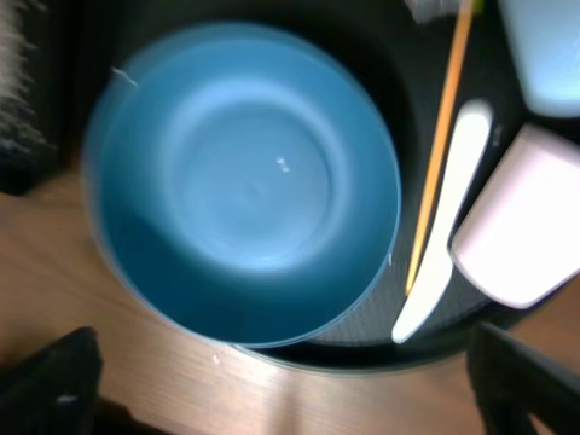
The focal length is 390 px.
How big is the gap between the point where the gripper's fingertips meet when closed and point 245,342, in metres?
0.191

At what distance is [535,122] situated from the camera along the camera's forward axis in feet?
0.833

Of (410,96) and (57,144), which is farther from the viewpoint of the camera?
(57,144)

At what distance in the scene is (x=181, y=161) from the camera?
300 millimetres

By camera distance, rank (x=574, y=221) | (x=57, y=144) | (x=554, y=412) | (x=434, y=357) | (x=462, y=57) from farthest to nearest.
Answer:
(x=57, y=144) → (x=434, y=357) → (x=462, y=57) → (x=574, y=221) → (x=554, y=412)

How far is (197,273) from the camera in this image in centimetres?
31.1

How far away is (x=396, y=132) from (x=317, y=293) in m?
0.127

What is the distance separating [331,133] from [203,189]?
0.107 m

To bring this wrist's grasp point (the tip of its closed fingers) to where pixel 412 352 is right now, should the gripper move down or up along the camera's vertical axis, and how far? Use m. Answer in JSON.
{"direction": "down", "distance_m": 0.069}

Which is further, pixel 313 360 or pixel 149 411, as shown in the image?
pixel 149 411

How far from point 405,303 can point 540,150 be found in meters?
0.139

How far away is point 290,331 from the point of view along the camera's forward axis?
0.276 metres

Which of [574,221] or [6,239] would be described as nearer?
[574,221]

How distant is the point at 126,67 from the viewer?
11.46 inches

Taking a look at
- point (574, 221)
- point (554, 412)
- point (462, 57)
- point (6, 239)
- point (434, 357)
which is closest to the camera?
point (554, 412)

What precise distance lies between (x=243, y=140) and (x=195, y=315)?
13.4cm

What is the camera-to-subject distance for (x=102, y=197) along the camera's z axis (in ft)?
0.885

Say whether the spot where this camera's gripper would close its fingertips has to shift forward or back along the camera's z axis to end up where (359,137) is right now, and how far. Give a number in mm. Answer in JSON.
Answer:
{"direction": "forward", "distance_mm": 165}

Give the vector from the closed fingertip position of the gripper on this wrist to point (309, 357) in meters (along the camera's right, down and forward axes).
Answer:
(0.018, 0.078, 0.222)

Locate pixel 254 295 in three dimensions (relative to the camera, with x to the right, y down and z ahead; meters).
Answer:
(-0.028, 0.061, 0.306)

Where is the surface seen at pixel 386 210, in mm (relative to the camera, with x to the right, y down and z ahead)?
(61, -4, 252)

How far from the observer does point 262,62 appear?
0.838ft

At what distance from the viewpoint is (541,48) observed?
203 mm

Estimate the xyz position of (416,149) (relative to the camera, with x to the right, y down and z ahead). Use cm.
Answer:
(8.7, -4.7, 27.1)

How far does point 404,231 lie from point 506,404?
0.689 feet

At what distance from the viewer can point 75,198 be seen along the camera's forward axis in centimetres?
32.9

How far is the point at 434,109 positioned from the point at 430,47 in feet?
0.129
